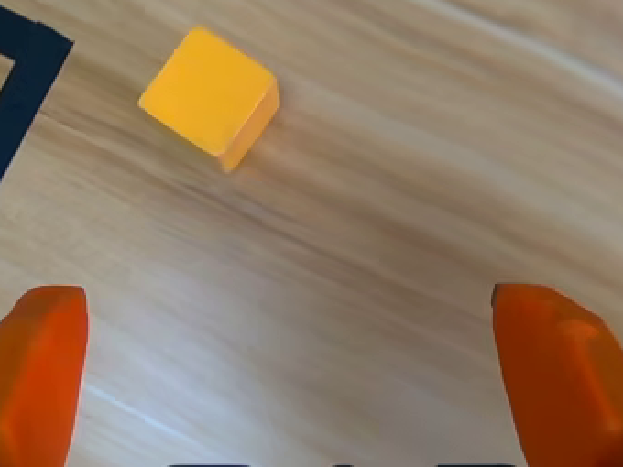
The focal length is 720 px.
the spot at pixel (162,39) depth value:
31.6 cm
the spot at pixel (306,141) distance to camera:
31.3 cm
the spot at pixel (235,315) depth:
30.5 cm
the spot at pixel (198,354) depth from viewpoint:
30.4 cm
